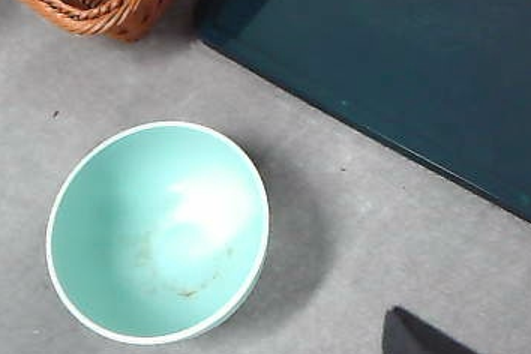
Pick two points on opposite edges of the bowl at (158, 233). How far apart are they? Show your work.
True span ≈ 11.9 cm
Edge pixels: (157, 122), (157, 344)
Apparent span = 344 − 122 = 222 px
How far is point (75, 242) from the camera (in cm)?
38.6
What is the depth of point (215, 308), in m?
0.359
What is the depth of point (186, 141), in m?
0.375
